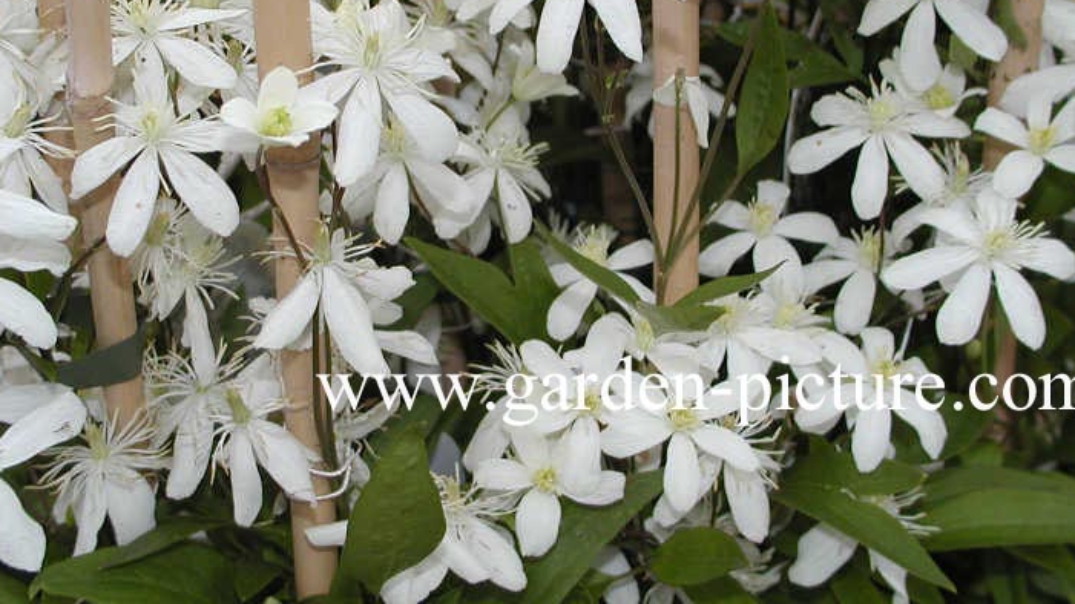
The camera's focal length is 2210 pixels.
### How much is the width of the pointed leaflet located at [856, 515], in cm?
2.0 cm

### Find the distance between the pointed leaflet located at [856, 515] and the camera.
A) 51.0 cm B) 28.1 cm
A

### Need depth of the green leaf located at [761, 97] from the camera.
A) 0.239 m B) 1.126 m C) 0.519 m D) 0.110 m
C

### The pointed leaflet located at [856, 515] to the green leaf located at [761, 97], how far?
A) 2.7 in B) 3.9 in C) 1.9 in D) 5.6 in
B

